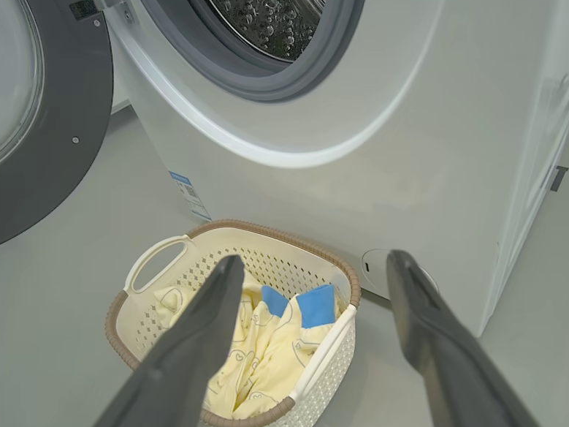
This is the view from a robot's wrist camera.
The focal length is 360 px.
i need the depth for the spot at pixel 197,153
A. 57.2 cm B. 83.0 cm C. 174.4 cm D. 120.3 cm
A
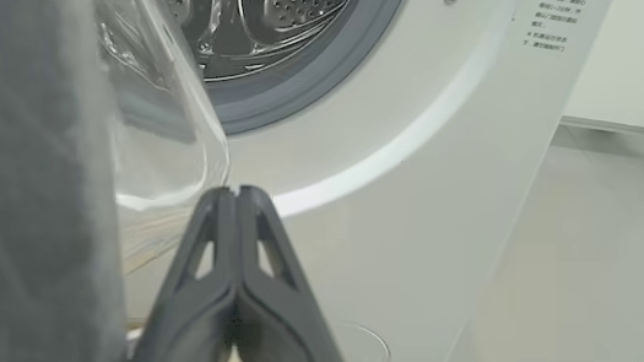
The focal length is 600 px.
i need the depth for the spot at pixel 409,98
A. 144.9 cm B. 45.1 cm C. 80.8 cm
B
